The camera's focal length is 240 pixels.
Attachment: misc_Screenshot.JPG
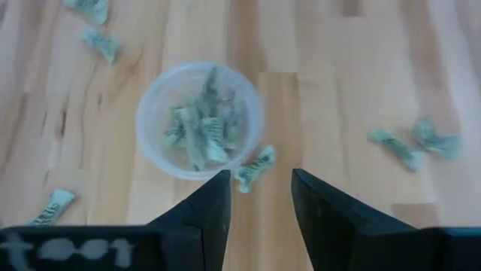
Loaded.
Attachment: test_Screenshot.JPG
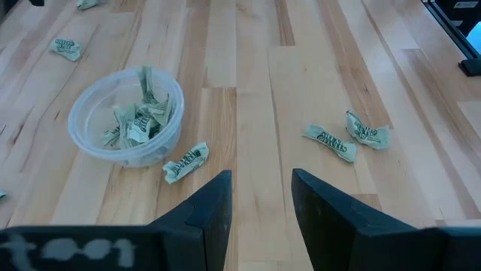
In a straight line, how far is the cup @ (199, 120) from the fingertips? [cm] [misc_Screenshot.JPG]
14.4
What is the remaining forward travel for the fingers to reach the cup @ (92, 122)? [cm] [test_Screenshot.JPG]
13.6
